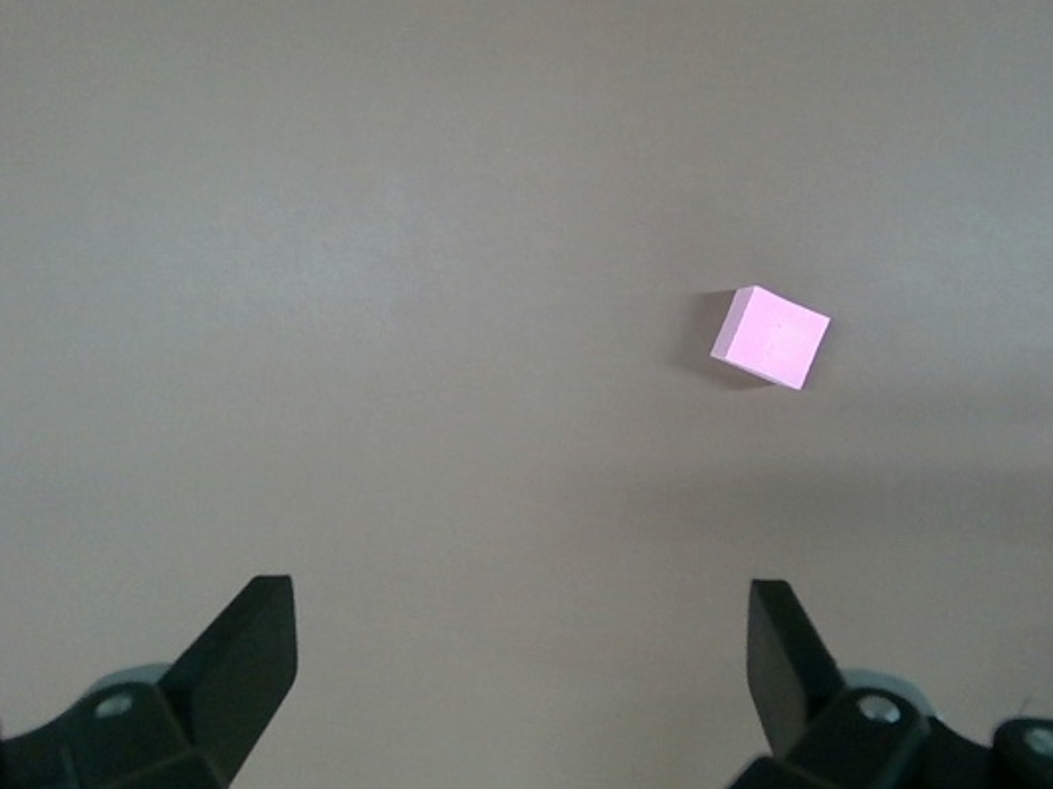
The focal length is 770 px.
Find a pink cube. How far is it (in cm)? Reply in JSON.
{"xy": [772, 336], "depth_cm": 58.4}
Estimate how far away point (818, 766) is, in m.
0.089
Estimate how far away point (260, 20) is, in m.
0.637
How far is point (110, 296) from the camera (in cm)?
64.0
